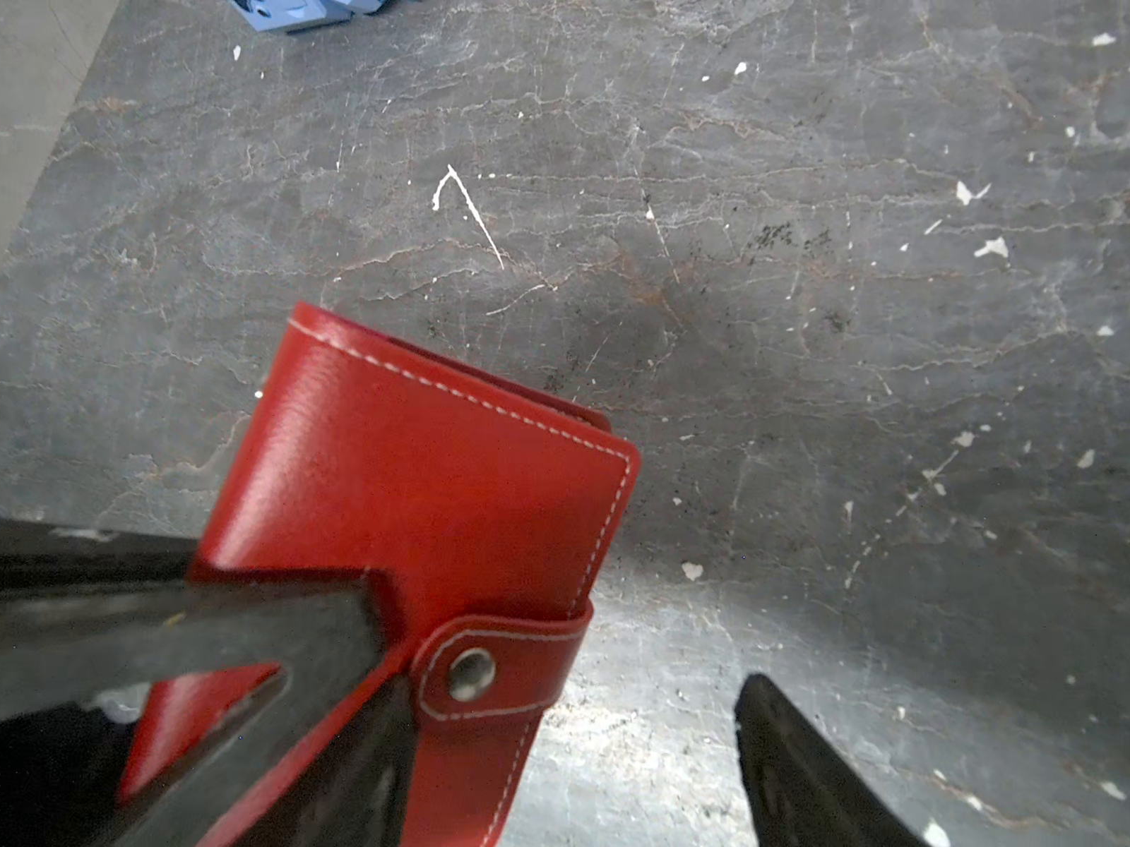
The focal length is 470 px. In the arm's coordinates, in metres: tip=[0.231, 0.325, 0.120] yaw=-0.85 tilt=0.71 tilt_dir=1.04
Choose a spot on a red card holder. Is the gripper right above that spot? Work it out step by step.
Red card holder: at (415, 474)
Where the gripper would land: (646, 606)
Error right in the picture ~ -0.024 m
Error up in the picture ~ 0.040 m
Picture right, in the arm's axes = (cos(yaw), sin(yaw)) = (cos(-0.85), sin(-0.85)) = (0.660, -0.751)
Picture up, in the arm's axes = (-sin(yaw), cos(yaw)) = (0.751, 0.660)
Move = error right * picture right + error up * picture up = -0.024 * (0.660, -0.751) + 0.040 * (0.751, 0.660) = (0.014, 0.044) m
Goal = tip + move = (0.231, 0.325) + (0.014, 0.044) = (0.245, 0.369) m
Distance to move = sqrt(0.014**2 + 0.044**2) = 0.046 m
Lined up (within 0.02 m)? 0.046 >= 0.02, so no
